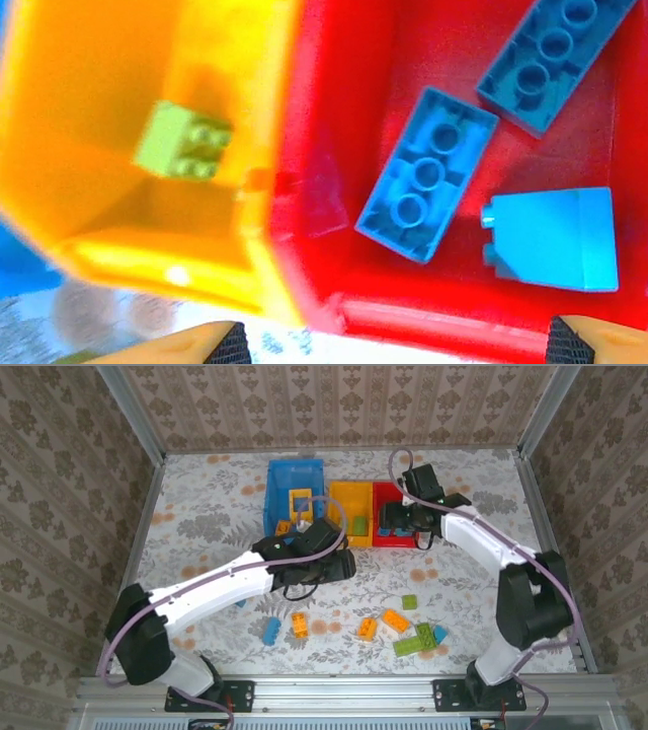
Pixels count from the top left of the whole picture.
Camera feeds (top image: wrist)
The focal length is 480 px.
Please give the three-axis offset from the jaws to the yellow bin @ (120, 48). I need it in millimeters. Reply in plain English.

Roughly 125 mm to the left, 25 mm up and 151 mm forward.

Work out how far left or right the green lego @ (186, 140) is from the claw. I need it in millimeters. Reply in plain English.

Roughly 91 mm to the left for the green lego @ (186, 140).

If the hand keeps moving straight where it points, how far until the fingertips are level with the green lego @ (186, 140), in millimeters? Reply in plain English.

125 mm from the fingertips.

